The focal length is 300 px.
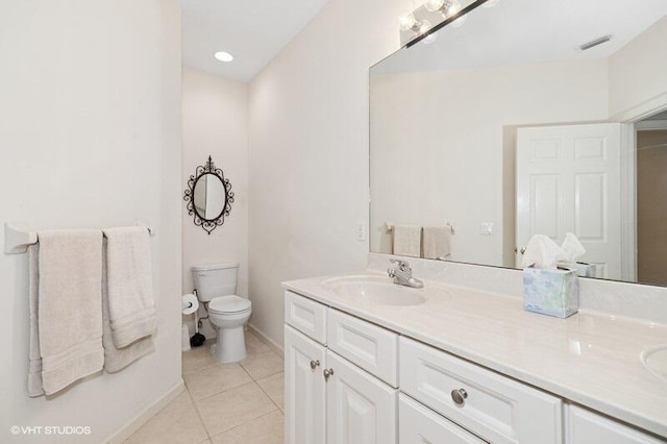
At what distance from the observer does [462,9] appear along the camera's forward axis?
1.29 meters

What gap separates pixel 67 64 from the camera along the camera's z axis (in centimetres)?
134

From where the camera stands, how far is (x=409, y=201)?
1547mm

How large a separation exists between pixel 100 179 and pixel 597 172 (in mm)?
2074

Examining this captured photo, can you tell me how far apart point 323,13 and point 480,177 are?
5.26ft

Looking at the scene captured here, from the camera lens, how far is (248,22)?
2199 millimetres

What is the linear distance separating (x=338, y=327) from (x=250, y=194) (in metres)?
2.35

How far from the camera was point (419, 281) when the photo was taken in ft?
4.33

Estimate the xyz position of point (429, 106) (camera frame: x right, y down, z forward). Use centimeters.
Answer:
(46, -55, 144)

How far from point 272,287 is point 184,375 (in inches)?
36.3

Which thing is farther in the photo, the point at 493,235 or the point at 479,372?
the point at 493,235

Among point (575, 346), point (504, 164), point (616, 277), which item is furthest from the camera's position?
point (504, 164)

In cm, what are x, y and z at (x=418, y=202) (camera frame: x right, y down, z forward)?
(43, -10, 151)

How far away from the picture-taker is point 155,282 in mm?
1814

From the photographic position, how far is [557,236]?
1039 millimetres

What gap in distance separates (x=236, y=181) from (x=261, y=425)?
2.20 metres

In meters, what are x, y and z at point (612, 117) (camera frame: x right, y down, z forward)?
(0.86, -0.32, 0.92)

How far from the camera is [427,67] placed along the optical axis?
4.71 ft

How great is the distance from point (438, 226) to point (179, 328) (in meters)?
1.79

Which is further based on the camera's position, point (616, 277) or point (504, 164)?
point (504, 164)

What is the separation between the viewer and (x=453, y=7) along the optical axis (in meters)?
1.31

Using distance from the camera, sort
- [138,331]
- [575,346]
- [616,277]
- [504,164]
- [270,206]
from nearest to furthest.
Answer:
[575,346]
[616,277]
[504,164]
[138,331]
[270,206]

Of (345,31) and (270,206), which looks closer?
(345,31)
